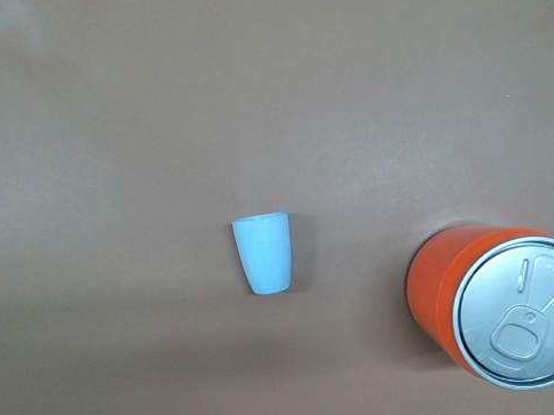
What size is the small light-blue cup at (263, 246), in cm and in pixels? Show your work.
Actual size ≈ 10.9 cm
Edges: (259, 215), (270, 292)
Size in pixels = √((270 - 259)² + (292 - 215)²) = 78 px
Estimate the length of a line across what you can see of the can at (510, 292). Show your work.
Actual size ≈ 16.5 cm
Edges: (471, 371), (541, 231)
Size in pixels = √((541 - 471)² + (371 - 231)²) = 157 px
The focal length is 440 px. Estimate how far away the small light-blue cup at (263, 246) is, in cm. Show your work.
Distance from the camera = focal length × actual size / size in pixels = 440 × 10.9 / 78 = 61.5 cm
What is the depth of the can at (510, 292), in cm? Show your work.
Distance from the camera = focal length × actual size / size in pixels = 440 × 16.5 / 157 = 46.2 cm
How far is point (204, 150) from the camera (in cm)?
64.3
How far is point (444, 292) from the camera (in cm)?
49.1
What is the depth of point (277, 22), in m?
0.621
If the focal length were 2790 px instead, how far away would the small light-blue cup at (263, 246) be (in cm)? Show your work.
Distance from the camera = focal length × actual size / size in pixels = 2790 × 10.9 / 78 = 389.9 cm
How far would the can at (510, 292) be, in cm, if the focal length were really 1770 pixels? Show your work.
Distance from the camera = focal length × actual size / size in pixels = 1770 × 16.5 / 157 = 186.0 cm
